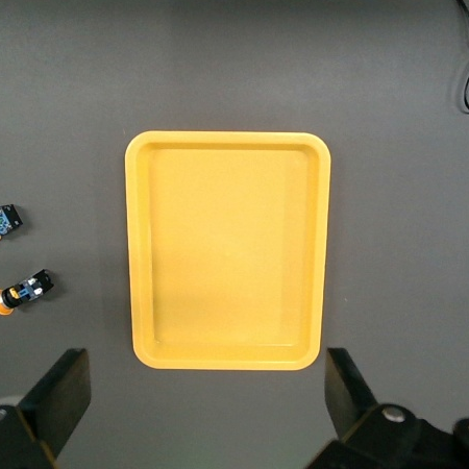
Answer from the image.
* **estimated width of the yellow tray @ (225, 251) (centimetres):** 26.5
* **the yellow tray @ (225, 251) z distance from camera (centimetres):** 56.9
